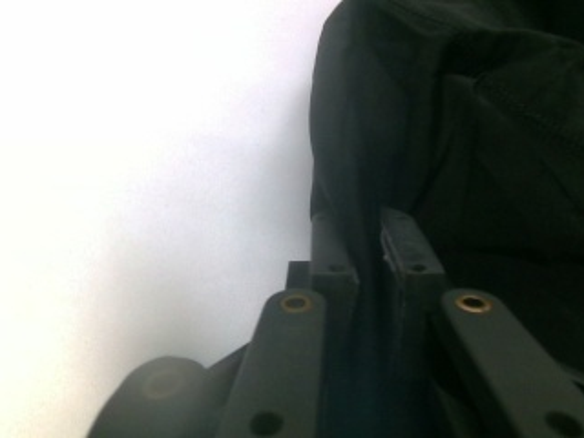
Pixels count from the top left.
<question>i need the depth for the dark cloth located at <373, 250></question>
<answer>roughly 0.091m</answer>
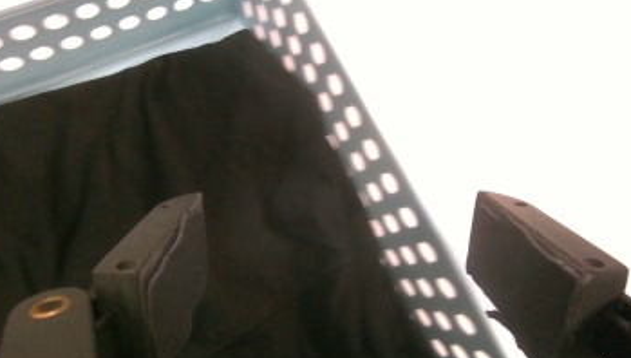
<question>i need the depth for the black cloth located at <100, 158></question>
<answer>roughly 0.184m</answer>
